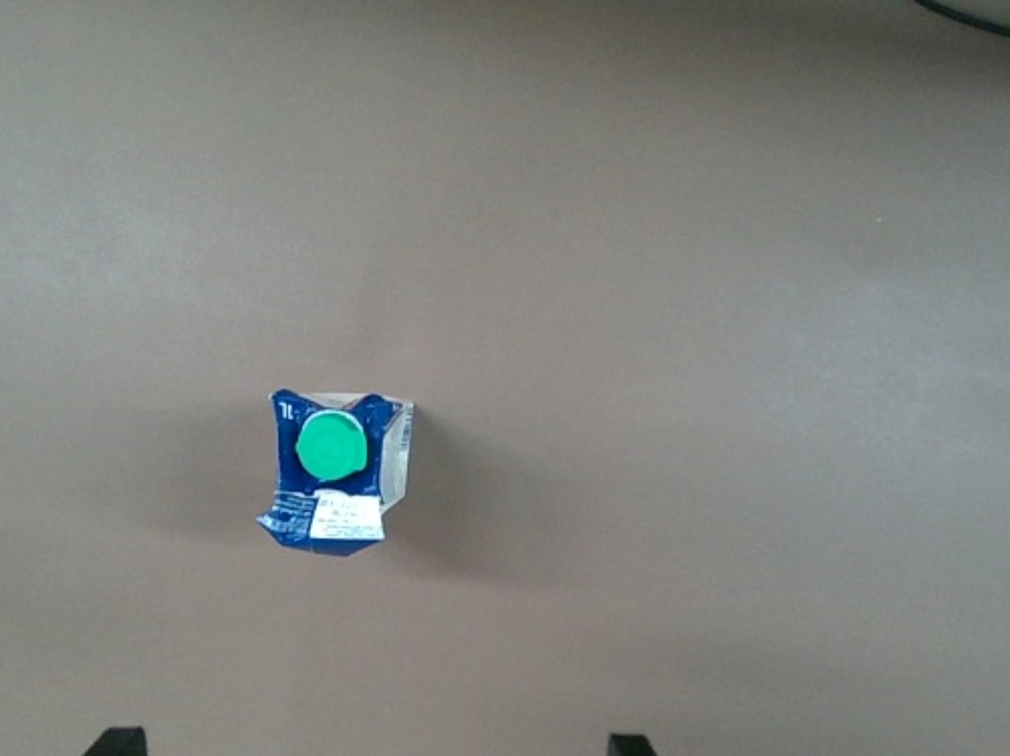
How far away does the green cap sit from the point where this was shot? Give it in m. Answer in JSON.
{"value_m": 0.377}
Quick check: width of the green cap? Give it in m. Answer in JSON.
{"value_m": 0.034}
